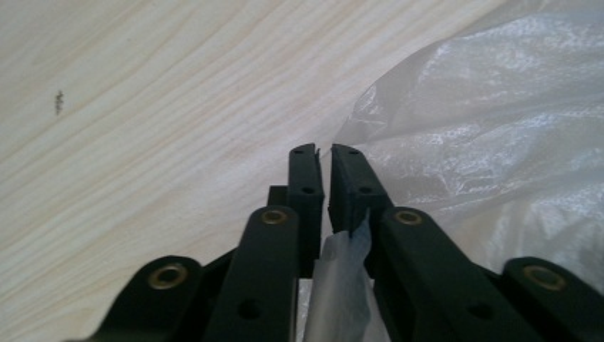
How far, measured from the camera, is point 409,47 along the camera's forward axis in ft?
0.463

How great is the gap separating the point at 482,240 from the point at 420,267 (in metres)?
0.060

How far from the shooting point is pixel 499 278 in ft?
0.201

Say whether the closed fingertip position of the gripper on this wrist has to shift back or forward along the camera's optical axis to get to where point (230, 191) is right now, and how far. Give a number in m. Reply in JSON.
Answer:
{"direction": "forward", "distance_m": 0.037}

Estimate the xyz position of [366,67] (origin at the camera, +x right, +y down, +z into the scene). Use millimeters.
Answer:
(31, -48, 144)

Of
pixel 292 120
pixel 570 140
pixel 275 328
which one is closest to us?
pixel 275 328

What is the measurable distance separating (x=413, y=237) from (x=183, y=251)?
12.0cm

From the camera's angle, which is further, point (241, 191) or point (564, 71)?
point (241, 191)

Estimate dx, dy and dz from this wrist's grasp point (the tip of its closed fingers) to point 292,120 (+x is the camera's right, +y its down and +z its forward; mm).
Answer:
(-14, -31, 36)

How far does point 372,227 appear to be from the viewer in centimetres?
8.1

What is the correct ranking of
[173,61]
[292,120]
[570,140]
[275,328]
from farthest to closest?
[173,61] > [292,120] > [570,140] > [275,328]

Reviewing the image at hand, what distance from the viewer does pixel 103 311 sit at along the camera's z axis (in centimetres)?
15.7

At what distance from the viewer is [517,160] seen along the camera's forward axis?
105mm

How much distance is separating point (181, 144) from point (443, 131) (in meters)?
0.124

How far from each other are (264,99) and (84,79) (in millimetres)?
119

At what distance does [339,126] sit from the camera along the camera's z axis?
141mm

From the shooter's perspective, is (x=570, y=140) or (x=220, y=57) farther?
(x=220, y=57)

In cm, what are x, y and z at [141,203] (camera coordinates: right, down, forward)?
(-8.3, 1.7, 16.1)

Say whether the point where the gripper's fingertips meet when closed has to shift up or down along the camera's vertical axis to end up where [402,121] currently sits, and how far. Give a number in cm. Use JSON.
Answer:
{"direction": "up", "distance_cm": 2.6}

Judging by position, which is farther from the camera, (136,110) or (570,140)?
(136,110)

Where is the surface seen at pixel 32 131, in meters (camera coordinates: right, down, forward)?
(-0.166, -0.024, 0.189)

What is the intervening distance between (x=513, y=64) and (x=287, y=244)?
0.357ft

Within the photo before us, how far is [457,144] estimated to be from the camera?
112 mm

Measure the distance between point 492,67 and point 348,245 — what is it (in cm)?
9.1

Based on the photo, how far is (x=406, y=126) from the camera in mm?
120

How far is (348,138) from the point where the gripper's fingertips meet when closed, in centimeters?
2.8

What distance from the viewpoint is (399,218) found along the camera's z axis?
0.246 feet
